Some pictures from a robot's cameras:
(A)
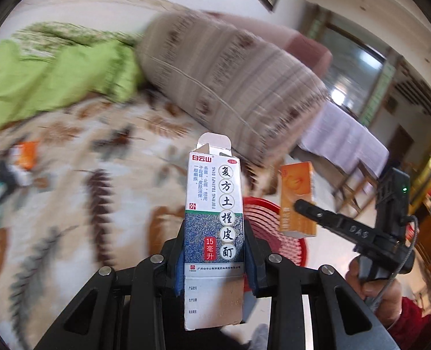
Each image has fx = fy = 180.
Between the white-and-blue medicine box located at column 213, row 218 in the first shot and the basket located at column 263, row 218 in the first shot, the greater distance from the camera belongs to the basket.
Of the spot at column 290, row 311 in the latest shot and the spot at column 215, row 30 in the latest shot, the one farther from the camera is the spot at column 215, row 30 in the latest shot.
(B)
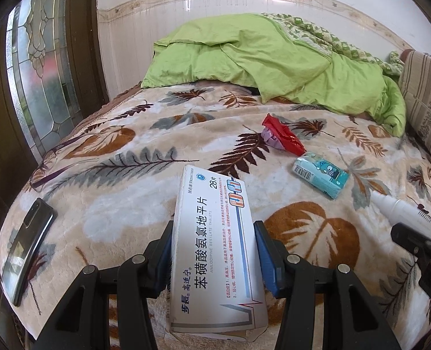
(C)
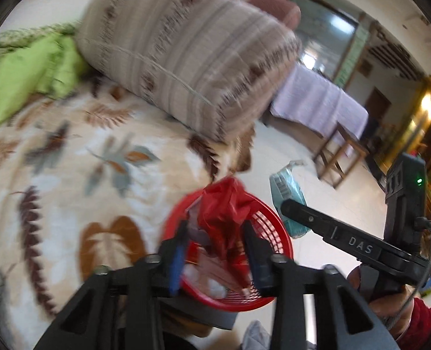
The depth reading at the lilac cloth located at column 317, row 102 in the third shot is 140.3 centimetres.
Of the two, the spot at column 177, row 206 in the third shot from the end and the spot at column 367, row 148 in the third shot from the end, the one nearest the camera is the spot at column 177, row 206 in the third shot from the end.
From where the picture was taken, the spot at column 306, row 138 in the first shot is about 165.9 centimetres away.
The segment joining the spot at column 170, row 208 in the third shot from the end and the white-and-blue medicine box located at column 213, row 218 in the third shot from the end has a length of 22.7 centimetres.
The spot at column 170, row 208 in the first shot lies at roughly 30.6 centimetres from the camera.
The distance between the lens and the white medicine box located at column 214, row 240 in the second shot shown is 9.2 centimetres.
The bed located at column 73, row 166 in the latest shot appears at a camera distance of 24.3 centimetres.
